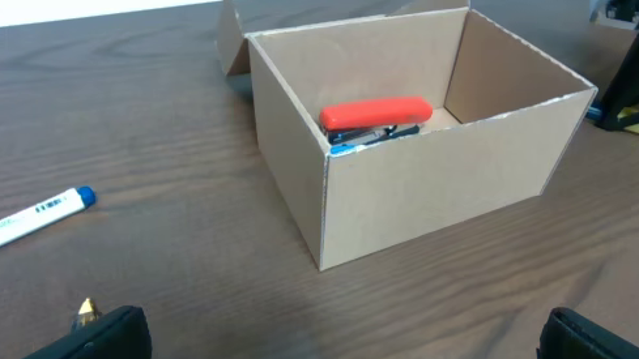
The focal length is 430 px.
Input: Side offset from my fingertips to the cardboard box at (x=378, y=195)?
Output: Right 2.1 cm
Input: Side offset from my fingertips to the marker at (x=0, y=233)?
Output: Left 21.5 cm
Input: Checking: how far is the cardboard box from my camera right now?
Output: ~24.0 cm
